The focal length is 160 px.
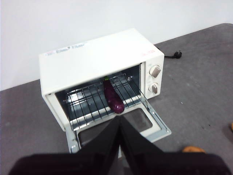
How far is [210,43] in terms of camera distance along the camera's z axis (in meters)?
0.872

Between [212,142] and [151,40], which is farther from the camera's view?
[151,40]

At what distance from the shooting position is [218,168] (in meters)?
0.051

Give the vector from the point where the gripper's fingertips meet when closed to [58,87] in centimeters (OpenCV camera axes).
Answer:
(-15.9, -3.2, 30.5)

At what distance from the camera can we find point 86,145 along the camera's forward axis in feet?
0.281

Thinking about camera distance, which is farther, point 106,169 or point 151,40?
point 151,40

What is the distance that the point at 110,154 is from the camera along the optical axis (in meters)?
0.084

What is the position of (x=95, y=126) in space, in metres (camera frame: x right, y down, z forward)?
(-0.082, 0.135, 0.575)

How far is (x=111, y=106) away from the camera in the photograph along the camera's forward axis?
19.48 inches

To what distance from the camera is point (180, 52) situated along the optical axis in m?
0.846

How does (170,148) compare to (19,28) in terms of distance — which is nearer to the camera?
(170,148)

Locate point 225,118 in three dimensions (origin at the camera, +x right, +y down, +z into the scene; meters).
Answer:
(0.352, 0.101, 0.551)

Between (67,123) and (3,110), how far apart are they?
34.1 centimetres

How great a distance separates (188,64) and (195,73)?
0.068 meters

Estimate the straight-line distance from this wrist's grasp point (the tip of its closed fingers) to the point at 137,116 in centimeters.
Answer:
47.6

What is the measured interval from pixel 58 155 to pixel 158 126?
477mm

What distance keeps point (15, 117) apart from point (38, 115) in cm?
9.1

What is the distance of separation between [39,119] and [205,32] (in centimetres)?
97.1

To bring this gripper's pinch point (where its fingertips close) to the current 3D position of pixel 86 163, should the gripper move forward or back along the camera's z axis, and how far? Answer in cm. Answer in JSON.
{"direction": "back", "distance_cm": 7.0}

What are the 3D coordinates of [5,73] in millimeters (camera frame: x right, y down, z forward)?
(-497, -64, 723)

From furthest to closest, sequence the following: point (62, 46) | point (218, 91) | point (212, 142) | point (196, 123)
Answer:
point (62, 46) → point (218, 91) → point (196, 123) → point (212, 142)

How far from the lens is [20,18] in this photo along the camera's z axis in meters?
0.618

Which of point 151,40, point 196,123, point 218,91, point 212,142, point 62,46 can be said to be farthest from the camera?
point 151,40

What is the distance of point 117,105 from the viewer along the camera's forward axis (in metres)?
0.479

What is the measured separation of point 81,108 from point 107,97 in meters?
0.134

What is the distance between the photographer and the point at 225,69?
0.720 meters

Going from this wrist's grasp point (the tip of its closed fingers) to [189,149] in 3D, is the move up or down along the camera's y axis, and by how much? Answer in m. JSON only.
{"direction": "down", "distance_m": 0.135}
